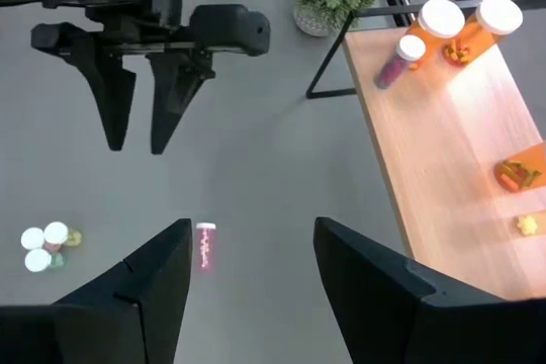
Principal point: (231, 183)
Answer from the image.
(1) What are the camera-frame x, y, z coordinates of the bottle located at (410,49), in mm? The axes are x right, y down, z forward.
Solution: (186, -135, 335)
